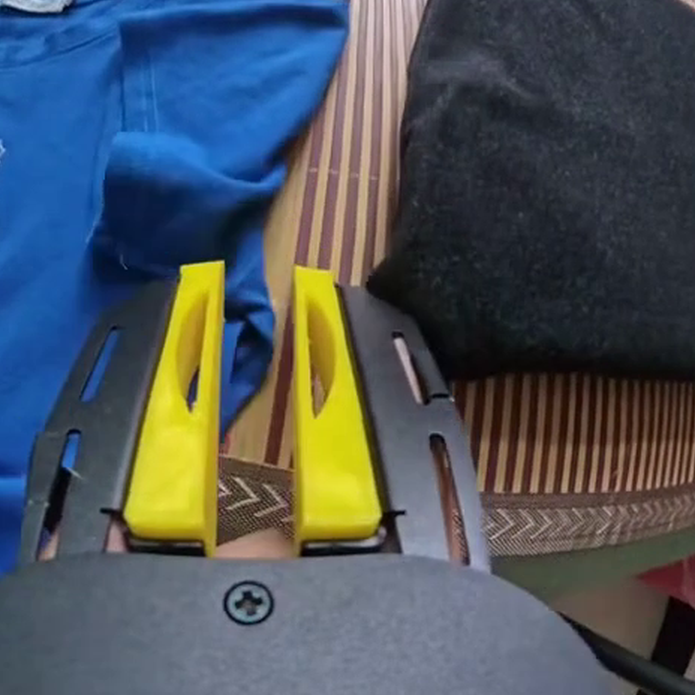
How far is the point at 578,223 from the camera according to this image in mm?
183

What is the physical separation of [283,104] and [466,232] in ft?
0.387

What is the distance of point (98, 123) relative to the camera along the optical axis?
7.18 inches

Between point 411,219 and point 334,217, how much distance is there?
59mm

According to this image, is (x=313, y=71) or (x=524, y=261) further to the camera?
(x=313, y=71)

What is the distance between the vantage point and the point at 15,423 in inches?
6.31

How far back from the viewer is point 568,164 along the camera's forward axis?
7.52 inches

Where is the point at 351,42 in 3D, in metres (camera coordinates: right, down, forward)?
(0.010, -0.189, 0.222)

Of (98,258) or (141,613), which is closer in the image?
(141,613)

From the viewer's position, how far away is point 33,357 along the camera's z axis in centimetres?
16.6

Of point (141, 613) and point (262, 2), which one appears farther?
point (262, 2)

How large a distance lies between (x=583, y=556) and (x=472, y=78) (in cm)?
26.2

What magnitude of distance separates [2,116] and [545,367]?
33.0 centimetres

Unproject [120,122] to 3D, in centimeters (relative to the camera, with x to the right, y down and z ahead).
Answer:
(-12.0, -12.1, 18.3)

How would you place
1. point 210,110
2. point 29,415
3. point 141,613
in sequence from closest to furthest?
point 141,613
point 29,415
point 210,110

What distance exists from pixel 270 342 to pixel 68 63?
21.7 centimetres

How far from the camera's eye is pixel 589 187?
0.191 metres

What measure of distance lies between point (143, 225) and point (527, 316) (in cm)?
16.9

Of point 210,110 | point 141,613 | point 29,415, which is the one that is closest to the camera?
point 141,613

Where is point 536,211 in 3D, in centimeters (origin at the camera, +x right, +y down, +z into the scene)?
(8.8, -5.8, 17.8)

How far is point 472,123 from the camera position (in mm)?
177

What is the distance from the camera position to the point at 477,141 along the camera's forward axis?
0.581 ft

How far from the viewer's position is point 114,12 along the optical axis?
19.1cm
